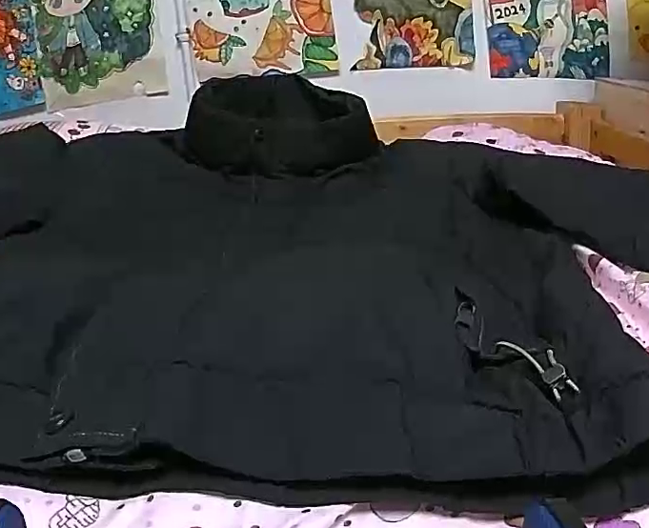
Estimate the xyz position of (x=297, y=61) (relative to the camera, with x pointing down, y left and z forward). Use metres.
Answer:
(-0.381, 0.044, 1.060)

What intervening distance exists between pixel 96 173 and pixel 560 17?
0.911m

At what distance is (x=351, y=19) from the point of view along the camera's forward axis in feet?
3.386

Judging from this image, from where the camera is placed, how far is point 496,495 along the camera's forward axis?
192 millimetres

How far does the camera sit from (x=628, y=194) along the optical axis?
463 millimetres

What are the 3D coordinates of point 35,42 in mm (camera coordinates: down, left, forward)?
(-458, 556, 1011)

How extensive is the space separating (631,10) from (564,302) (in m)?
1.038

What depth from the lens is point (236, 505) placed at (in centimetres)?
19.7

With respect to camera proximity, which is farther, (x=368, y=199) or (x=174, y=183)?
(x=174, y=183)

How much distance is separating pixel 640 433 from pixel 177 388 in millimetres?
179

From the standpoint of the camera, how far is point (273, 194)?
2.085ft

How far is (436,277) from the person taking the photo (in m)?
0.313

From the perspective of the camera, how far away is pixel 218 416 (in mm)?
214

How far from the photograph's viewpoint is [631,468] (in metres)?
0.188

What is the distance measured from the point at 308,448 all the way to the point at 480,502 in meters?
0.066

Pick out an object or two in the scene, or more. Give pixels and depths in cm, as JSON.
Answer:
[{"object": "jacket", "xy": [265, 319], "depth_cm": 26.8}]

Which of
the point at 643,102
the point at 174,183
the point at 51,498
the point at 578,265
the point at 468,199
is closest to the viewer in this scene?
the point at 51,498

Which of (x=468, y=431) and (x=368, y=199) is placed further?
(x=368, y=199)
